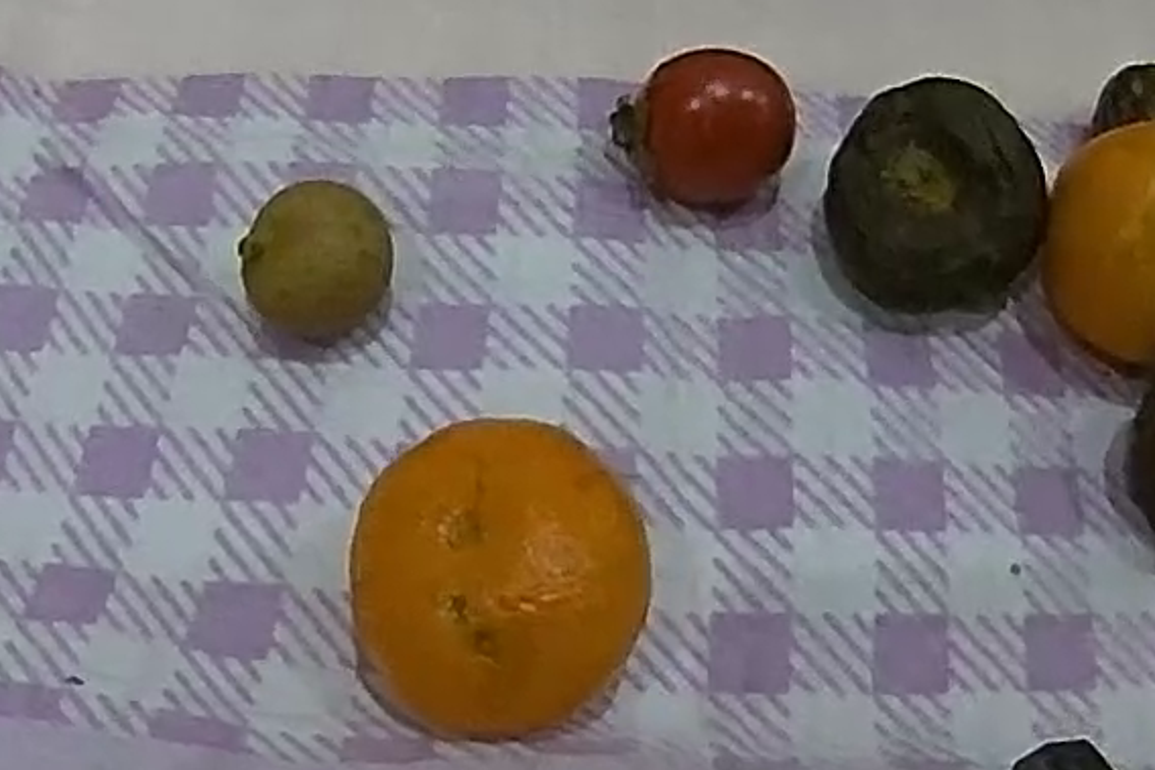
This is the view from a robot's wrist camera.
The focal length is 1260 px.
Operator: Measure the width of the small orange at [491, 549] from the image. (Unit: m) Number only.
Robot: 0.039
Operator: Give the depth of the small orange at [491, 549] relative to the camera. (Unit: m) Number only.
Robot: 0.156
